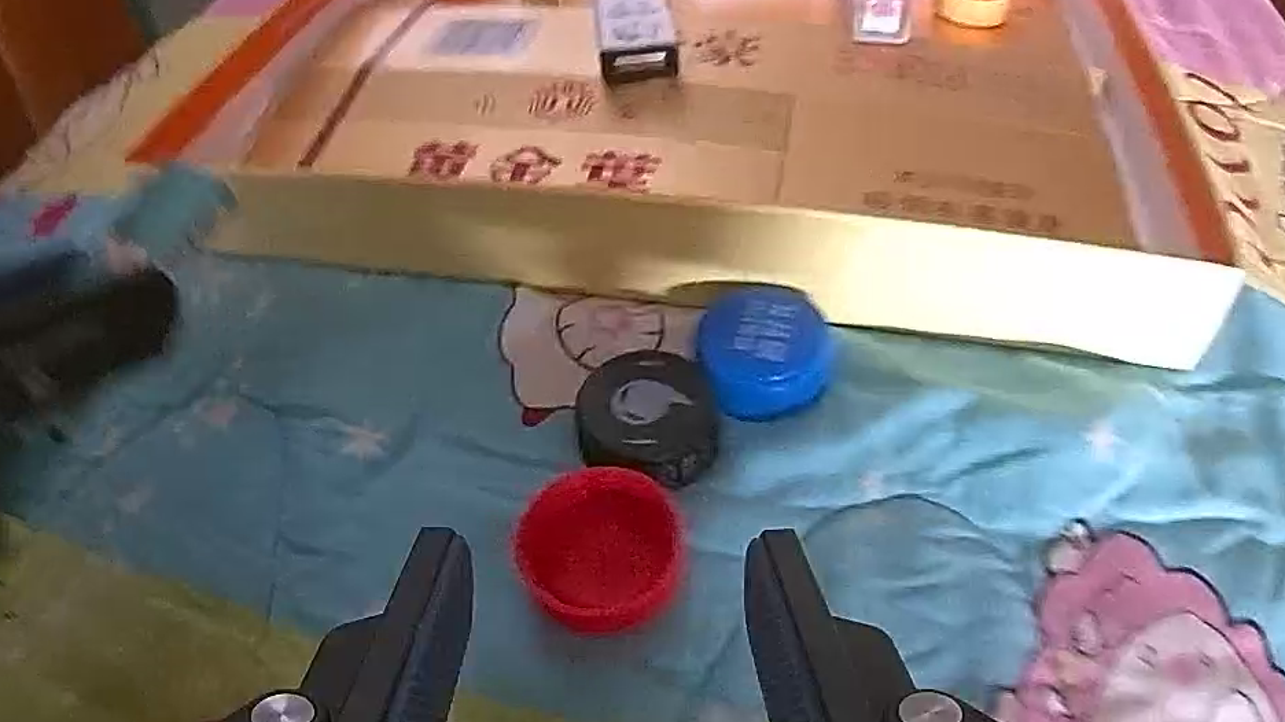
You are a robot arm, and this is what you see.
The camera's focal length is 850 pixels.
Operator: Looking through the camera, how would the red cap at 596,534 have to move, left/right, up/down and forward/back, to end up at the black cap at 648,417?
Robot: 10 mm to the right; 21 mm up; 11 mm forward
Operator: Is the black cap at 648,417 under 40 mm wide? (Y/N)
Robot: Y
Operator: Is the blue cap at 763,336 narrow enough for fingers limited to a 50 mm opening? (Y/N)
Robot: Y
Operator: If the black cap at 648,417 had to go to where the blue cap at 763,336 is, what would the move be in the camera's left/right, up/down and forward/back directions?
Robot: 24 mm to the right; 16 mm up; 8 mm forward
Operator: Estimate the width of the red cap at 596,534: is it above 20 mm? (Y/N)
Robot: Y
